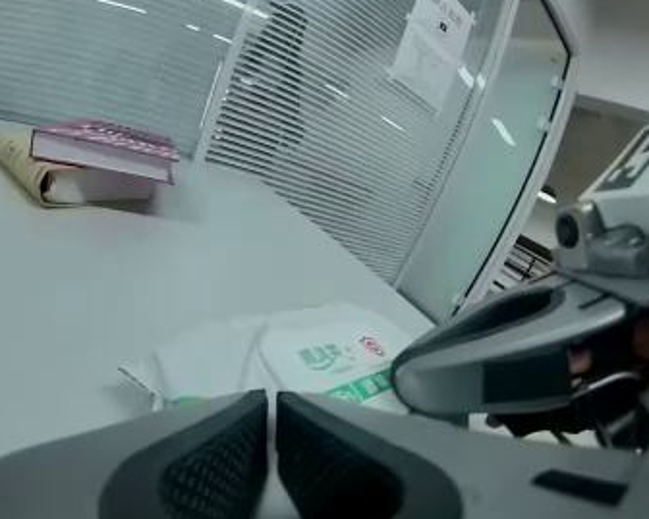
So how far away from us is the spot at (319,350) in this picture (inches)? Answer: 5.9
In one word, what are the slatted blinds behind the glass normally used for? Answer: Privacy
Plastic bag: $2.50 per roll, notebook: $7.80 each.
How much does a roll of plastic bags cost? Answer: $2.50 per roll
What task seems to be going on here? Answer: Grippers seem to be handling or about to pick up a white plastic bag on the table.
what is distance of point (252,37) to the camera
I need it in inches. Answer: 26.9
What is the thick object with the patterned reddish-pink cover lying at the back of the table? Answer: It looks like a hardcover book.
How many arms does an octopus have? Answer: Eight arms
